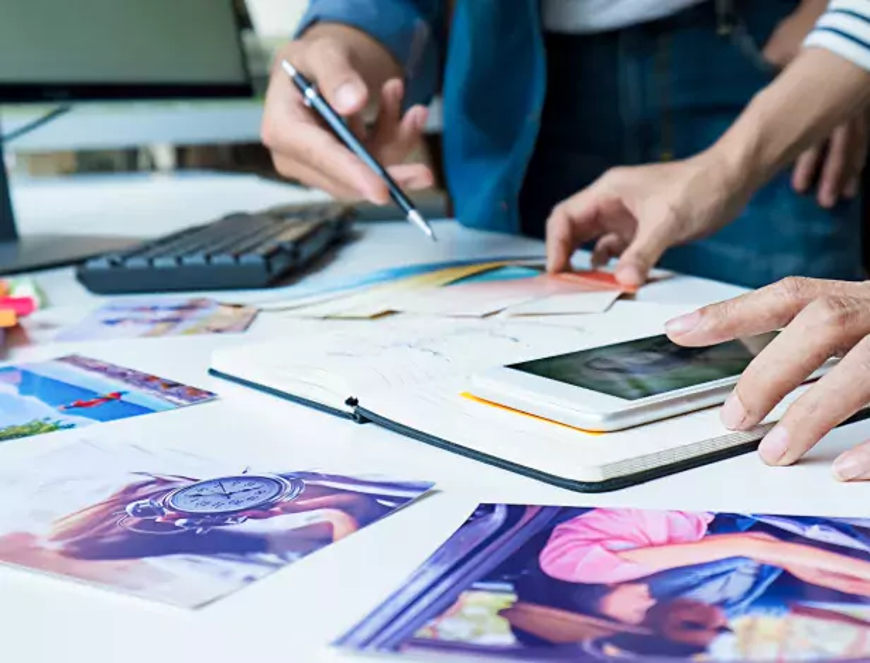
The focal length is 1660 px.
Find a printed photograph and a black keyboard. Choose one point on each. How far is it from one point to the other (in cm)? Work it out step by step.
Printed photograph: at (161, 320), depth ≈ 89.8 cm
Black keyboard: at (221, 253), depth ≈ 98.9 cm
Gap across the image ≈ 4.5 cm
Depth gap = 98.9 − 89.8 = 9.1 cm
Distance = √(gap across the image² + depth gap²) = √(4.5² + 9.1²) = 10.2 cm
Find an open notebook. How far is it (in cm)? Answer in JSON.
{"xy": [465, 424], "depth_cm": 66.6}
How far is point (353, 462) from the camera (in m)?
0.656
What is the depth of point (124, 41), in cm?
117.0
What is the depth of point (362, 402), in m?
0.697
